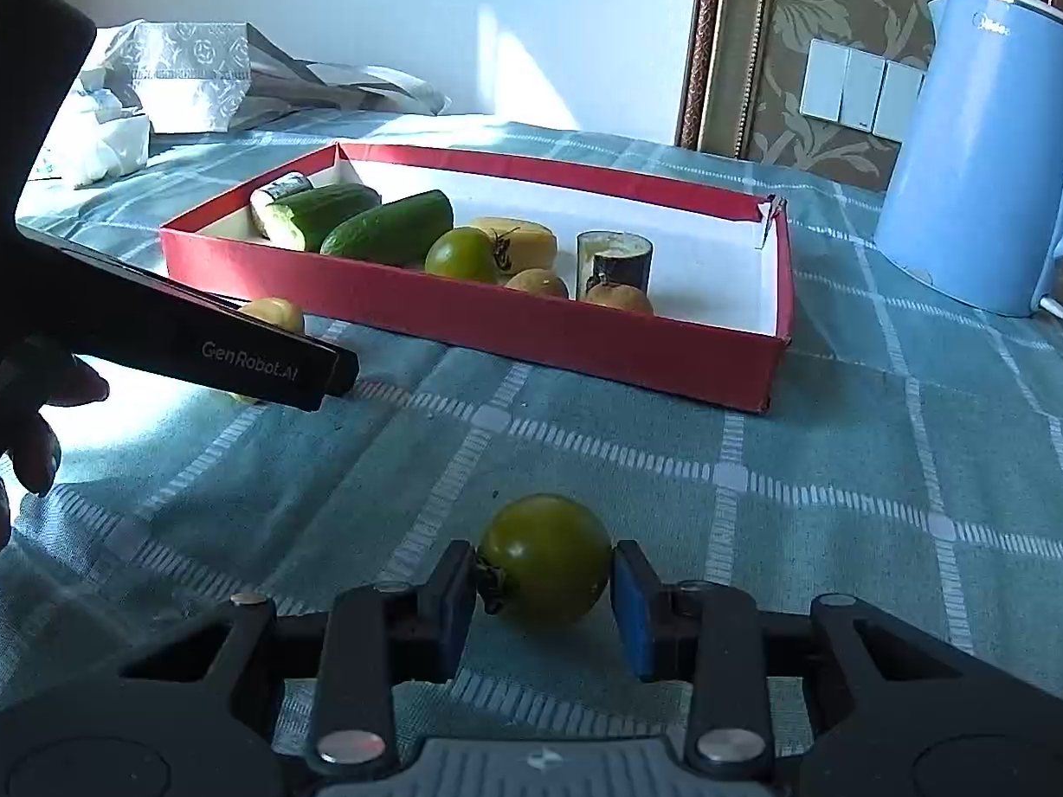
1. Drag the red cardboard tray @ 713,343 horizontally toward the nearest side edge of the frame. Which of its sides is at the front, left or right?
right
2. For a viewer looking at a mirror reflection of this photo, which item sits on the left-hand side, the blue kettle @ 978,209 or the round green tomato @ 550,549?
the blue kettle
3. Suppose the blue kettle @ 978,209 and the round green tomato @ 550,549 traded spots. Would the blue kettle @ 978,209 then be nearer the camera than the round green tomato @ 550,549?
yes
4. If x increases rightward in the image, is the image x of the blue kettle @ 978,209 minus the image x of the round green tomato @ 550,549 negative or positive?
positive
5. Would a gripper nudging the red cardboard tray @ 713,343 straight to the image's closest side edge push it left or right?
right
